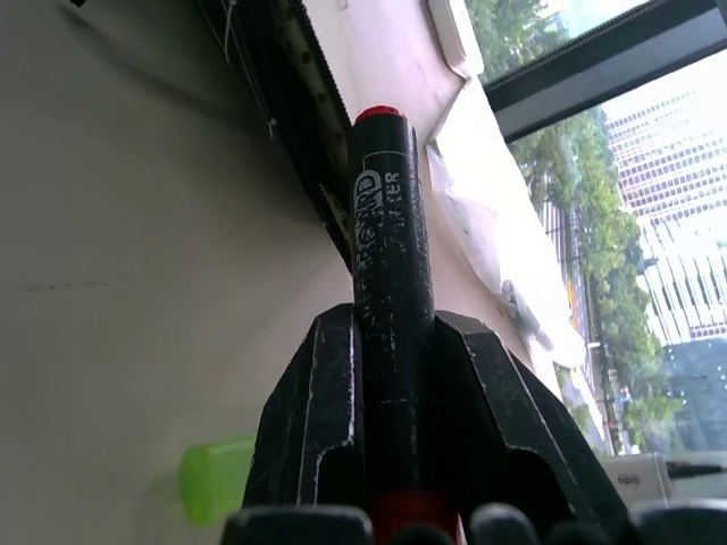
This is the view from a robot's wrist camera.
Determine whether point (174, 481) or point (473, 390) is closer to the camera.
Point (473, 390)

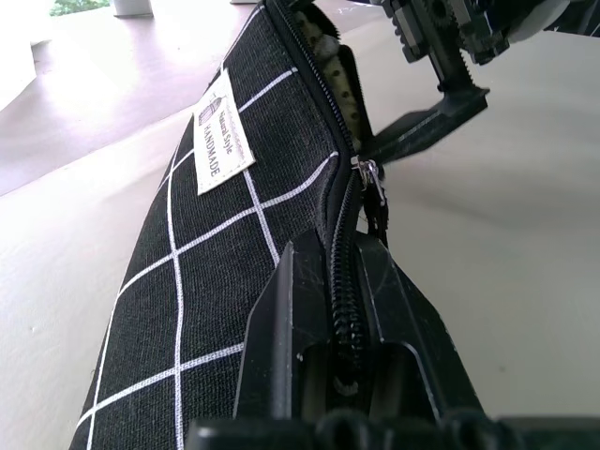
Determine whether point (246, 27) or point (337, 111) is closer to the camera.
Point (337, 111)

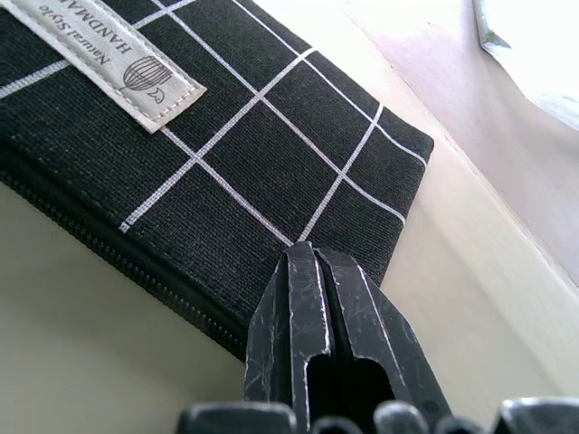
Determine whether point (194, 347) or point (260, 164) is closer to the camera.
Point (194, 347)

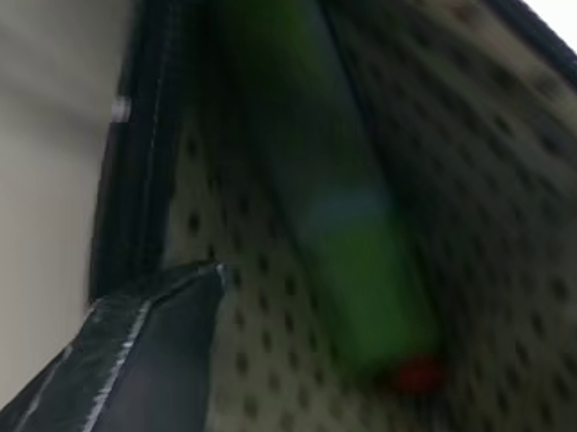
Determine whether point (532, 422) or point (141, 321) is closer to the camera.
Point (141, 321)

